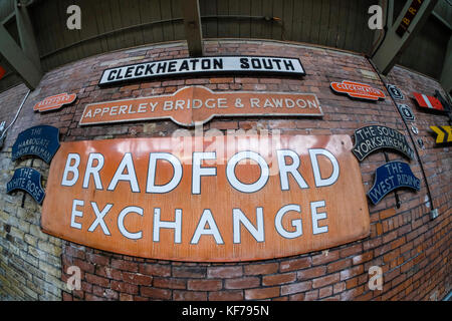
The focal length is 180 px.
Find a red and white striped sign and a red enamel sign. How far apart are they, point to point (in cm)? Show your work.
Red and white striped sign: at (428, 101), depth ≈ 321.3 cm
Red enamel sign: at (358, 90), depth ≈ 252.8 cm
Offset in the image plane ≈ 173.4 cm
Depth offset = 321.3 − 252.8 = 68.5 cm
Straight-line distance = √(offset in the image plane² + depth offset²) = √(173.4² + 68.5²) = 186.4 cm
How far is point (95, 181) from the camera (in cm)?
195.7
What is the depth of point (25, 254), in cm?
230.7
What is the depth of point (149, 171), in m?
1.88
